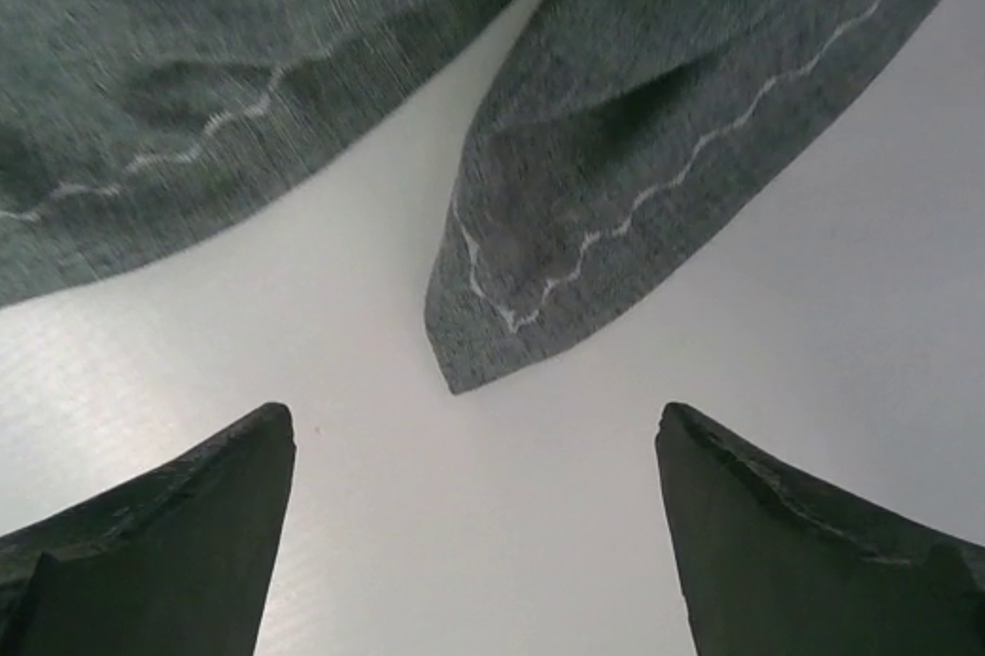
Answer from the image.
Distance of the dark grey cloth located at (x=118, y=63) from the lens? 0.157 m
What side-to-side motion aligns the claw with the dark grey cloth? 0.076 m left
